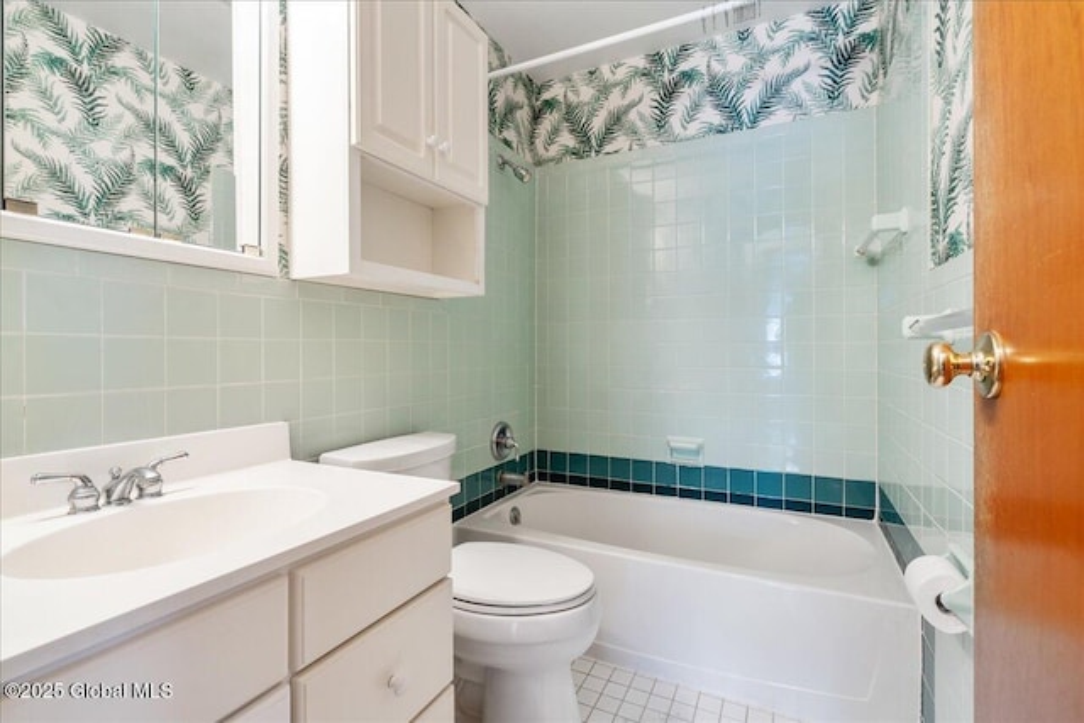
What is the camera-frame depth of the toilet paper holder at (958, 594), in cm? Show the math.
Edge pixels: (964, 551), (964, 631)
Real span across the line of sight: about 14.2 cm
Span in pixels = 631 - 551 = 80 px
Focal length: about 480 px
Distance from the camera = focal length * real span / span in pixels = 480 * 14.2 / 80 = 85.2 cm
